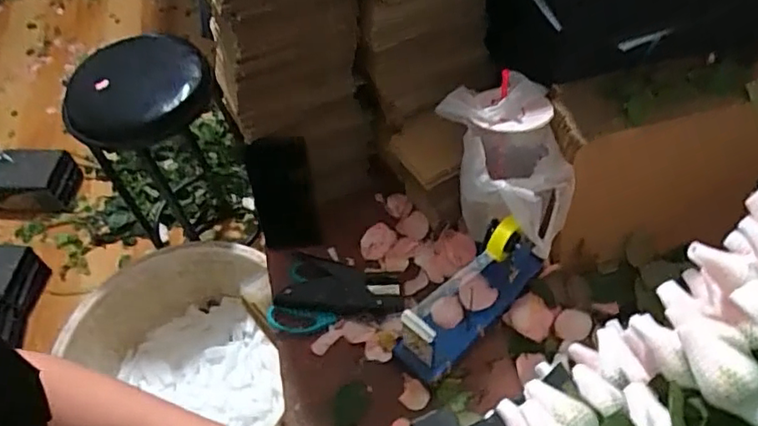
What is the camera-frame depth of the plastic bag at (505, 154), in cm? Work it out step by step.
Edge pixels: (505, 73), (550, 251)
Actual size across the view: about 20.4 cm
Apparent size = sqrt((550 - 505)^2 + (251 - 73)^2) = 184 px
Focal length: about 580 px
Depth = focal length * actual size / apparent size = 580 * 20.4 / 184 = 64.3 cm
